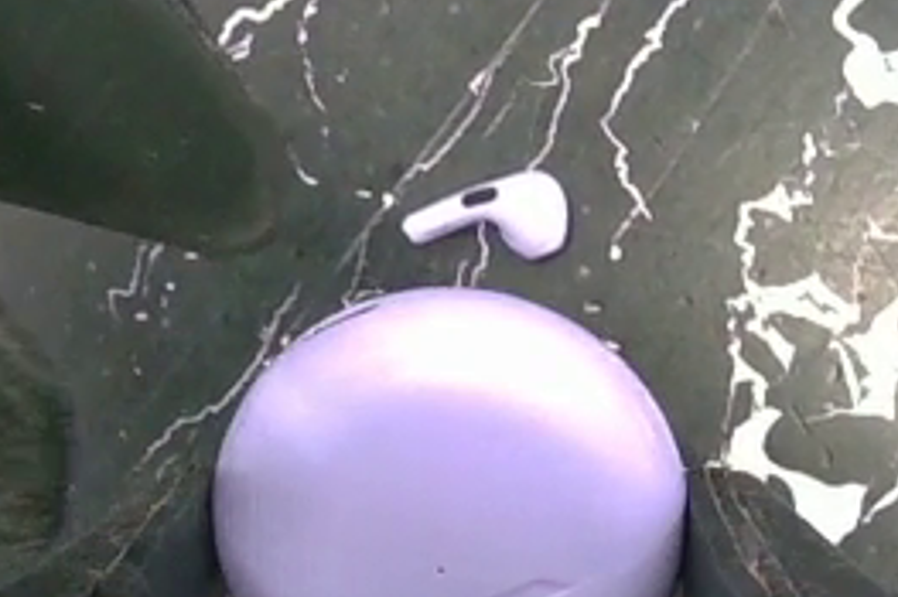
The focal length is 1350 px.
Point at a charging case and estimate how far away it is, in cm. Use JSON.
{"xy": [449, 499], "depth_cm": 12.9}
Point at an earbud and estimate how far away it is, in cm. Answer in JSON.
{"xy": [524, 206], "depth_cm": 25.3}
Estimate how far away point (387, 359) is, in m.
0.128
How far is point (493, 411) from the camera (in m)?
0.127
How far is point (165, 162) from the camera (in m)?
0.146
